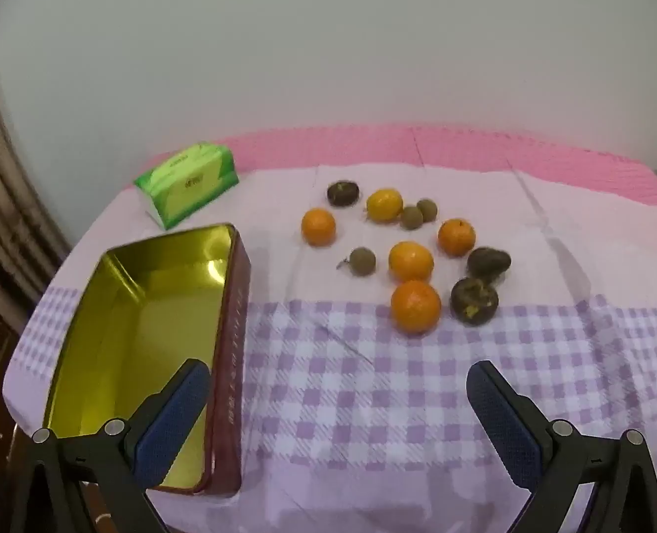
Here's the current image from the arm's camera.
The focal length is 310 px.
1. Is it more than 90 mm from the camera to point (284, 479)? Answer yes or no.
Yes.
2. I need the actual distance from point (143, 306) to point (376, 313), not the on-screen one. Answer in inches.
About 9.6 in.
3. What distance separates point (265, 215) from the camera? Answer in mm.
About 372 mm.
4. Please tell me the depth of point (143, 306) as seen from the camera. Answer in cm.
About 28.6 cm.
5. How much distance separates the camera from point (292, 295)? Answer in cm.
About 27.7 cm.
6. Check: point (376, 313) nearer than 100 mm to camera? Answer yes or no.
No.
